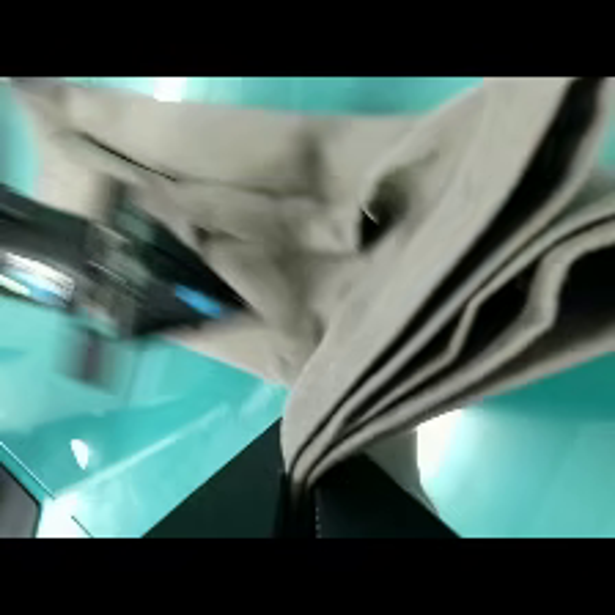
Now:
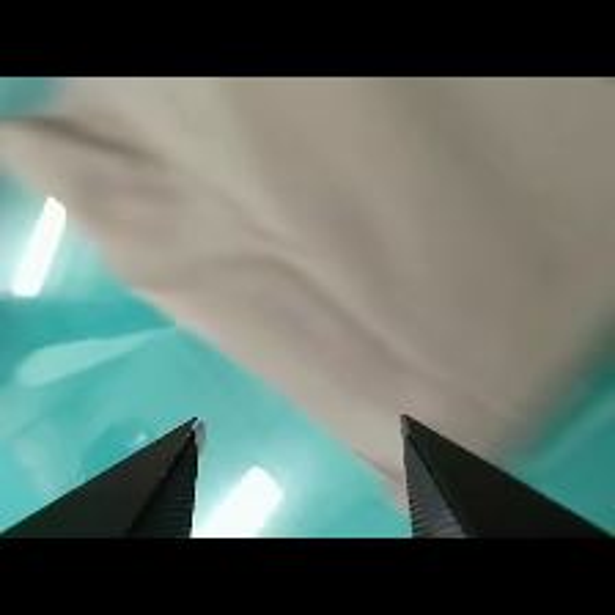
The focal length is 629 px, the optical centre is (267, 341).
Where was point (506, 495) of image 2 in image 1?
on the gripper
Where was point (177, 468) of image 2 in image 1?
on the gripper
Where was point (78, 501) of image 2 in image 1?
on the gripper
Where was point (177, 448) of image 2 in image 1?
on the gripper
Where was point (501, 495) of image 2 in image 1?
on the gripper
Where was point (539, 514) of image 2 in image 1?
on the gripper
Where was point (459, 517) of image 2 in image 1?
on the gripper
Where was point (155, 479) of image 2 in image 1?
on the gripper
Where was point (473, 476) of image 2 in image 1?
on the gripper
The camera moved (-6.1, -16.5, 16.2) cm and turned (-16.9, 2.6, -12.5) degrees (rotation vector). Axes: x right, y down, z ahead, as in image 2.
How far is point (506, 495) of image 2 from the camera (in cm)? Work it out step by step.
Same point in image 1: it moves with the camera, so can't triangulate
Estimated depth ≈ 12.0 cm
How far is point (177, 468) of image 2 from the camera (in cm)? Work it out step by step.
Same point in image 1: it moves with the camera, so can't triangulate
Estimated depth ≈ 13.9 cm
